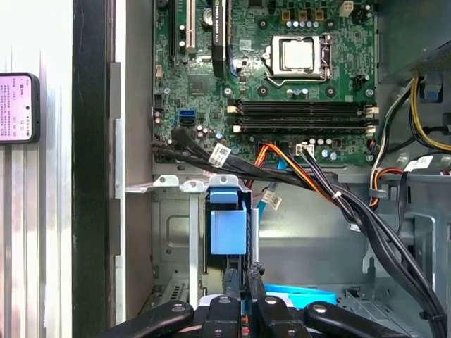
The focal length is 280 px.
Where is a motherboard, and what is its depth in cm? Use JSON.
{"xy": [252, 73], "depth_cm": 30.9}
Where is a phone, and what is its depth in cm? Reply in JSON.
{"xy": [19, 87], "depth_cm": 31.0}
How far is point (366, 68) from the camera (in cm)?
31.1
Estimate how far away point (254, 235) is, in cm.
17.8
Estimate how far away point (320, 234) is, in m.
0.328
